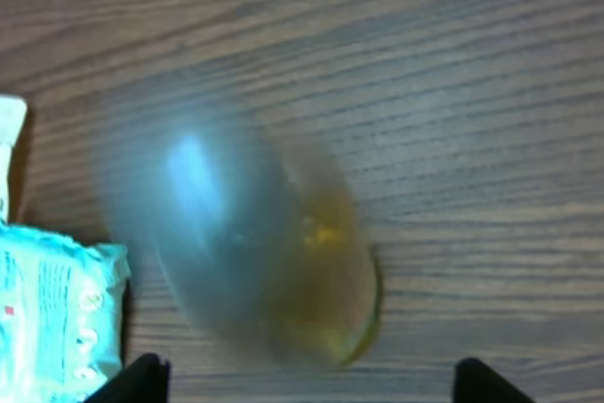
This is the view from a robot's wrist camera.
How far apart are the fingertips and the teal packet located at (44, 347)? About 18.7 centimetres
